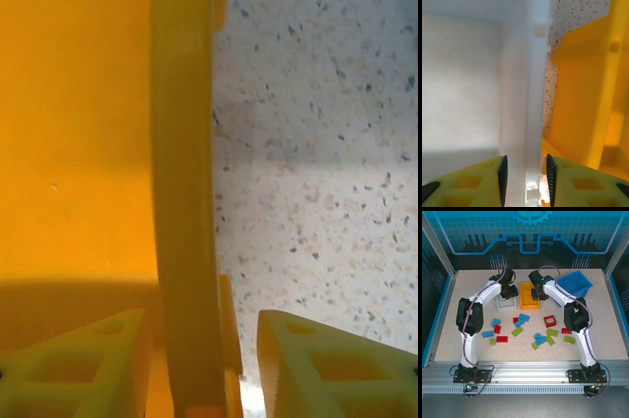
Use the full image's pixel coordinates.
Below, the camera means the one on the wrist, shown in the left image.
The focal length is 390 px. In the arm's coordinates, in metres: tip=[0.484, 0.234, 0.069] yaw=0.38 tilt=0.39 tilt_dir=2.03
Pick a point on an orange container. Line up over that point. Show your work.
Orange container: pixel (183, 141)
Where the gripper would land: (203, 328)
Error right in the picture ≈ -0.002 m
Error up in the picture ≈ 0.044 m
Picture right, in the arm's axes = (cos(yaw), sin(yaw)) = (cos(0.38), sin(0.38)) = (0.929, 0.371)
Picture up, in the arm's axes = (-sin(yaw), cos(yaw)) = (-0.371, 0.929)
Move = error right · picture right + error up · picture up = -0.002 · (0.929, 0.371) + 0.044 · (-0.371, 0.929) = (-0.018, 0.040) m
Target = tip + move = (0.484, 0.234) + (-0.018, 0.040) = (0.466, 0.274) m
Distance to move = √((-0.018)² + 0.040²) = 0.044 m
Already lined up (within 0.02 m)? 0.044 ≥ 0.02, so no
